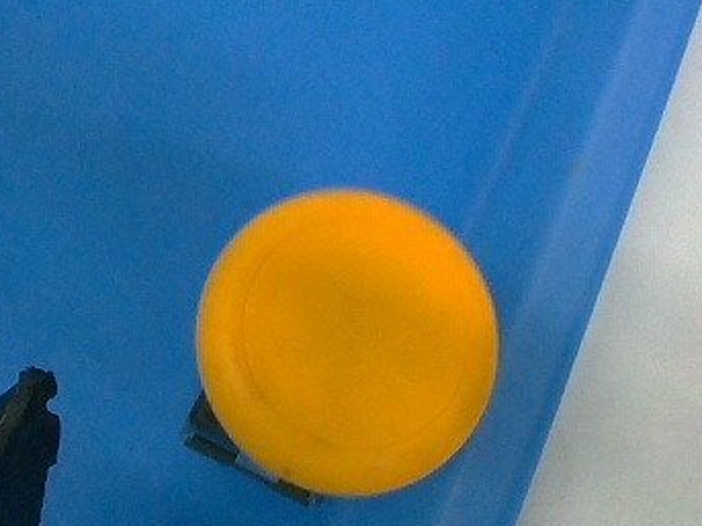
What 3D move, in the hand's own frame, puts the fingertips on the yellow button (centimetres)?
Left: 0.5 cm; up: 0.8 cm; forward: 0.4 cm.
